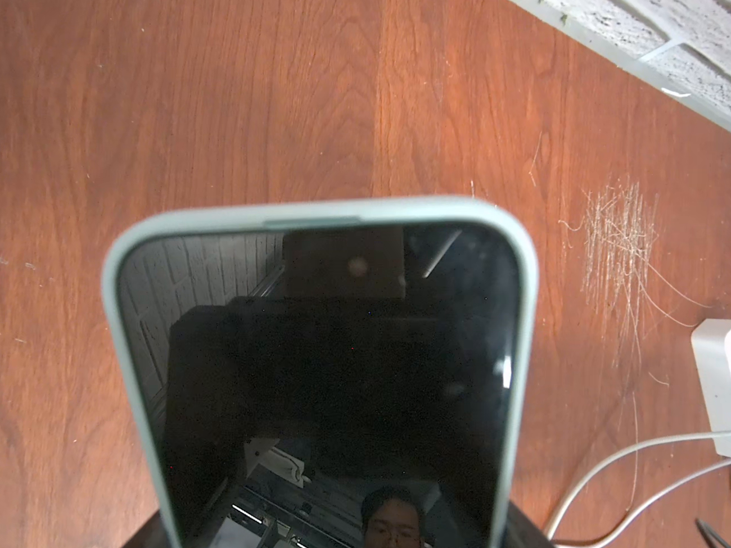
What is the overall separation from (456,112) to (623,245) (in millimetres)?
236

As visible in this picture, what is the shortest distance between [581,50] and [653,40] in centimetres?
11.4

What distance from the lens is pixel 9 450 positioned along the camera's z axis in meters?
0.169

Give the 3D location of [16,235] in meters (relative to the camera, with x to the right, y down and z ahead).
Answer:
(-0.175, -0.018, 0.178)

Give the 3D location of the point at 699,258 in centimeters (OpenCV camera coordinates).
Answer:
(39.9, -1.5, 48.8)

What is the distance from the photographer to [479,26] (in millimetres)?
334

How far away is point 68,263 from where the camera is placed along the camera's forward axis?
18.7 cm

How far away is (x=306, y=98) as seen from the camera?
257mm

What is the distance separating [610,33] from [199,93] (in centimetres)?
43.6

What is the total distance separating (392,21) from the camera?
0.293 metres

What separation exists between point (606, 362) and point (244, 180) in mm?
382

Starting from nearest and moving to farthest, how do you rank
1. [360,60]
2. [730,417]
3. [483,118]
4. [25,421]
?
[25,421]
[360,60]
[483,118]
[730,417]

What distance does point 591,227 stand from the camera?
39.2cm

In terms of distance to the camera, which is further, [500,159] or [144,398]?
[500,159]

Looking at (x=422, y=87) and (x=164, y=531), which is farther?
(x=422, y=87)

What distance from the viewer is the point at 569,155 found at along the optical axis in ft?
1.251

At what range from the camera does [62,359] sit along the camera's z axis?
0.182 meters
